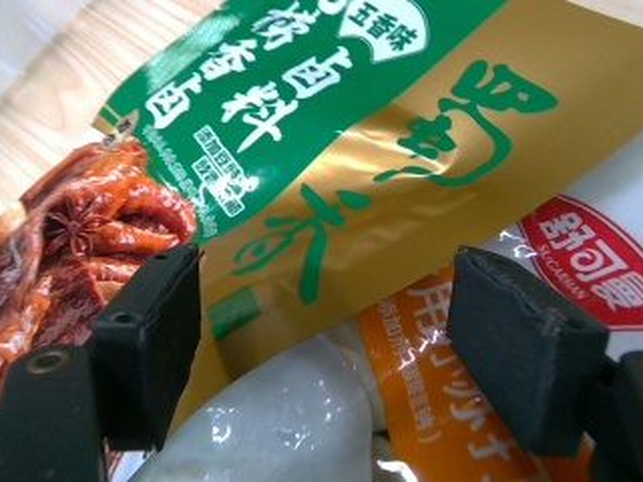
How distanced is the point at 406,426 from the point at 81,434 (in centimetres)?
7.4

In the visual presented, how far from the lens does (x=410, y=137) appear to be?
0.425ft

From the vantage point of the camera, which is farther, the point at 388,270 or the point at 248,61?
the point at 248,61

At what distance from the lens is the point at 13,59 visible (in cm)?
20.1

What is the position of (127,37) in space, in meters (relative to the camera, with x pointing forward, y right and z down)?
(0.203, -0.094, -0.099)

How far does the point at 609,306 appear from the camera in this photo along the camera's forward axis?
0.10 m

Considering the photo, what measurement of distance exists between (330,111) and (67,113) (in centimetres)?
14.2

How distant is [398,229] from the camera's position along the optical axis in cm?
12.3

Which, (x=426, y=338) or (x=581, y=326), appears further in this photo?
(x=426, y=338)

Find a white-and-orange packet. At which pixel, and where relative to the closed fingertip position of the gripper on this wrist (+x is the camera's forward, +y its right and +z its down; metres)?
(420, 402), offset (-0.008, 0.025, 0.030)

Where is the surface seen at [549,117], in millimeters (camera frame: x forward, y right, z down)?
(116, 58, -31)

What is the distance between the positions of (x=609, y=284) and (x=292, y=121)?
0.326ft

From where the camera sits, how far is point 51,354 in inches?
2.52

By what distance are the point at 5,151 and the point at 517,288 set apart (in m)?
0.24

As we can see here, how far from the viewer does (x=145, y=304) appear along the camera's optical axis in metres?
0.07

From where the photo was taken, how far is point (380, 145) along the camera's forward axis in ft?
0.43

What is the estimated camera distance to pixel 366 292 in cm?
11.8

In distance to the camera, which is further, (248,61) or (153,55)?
(153,55)
